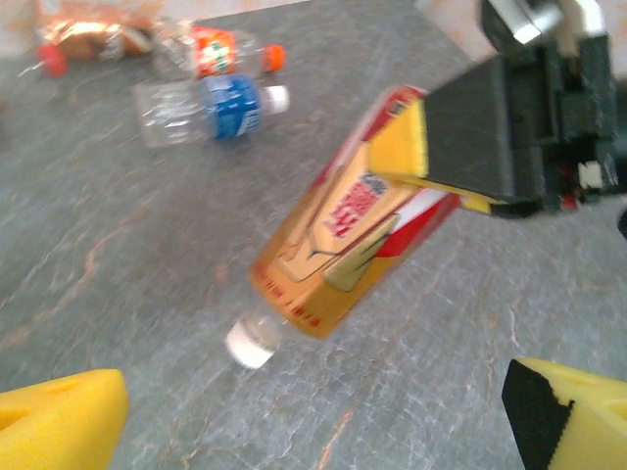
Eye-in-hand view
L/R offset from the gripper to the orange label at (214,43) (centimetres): left by 11.5
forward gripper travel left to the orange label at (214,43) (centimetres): 41.3
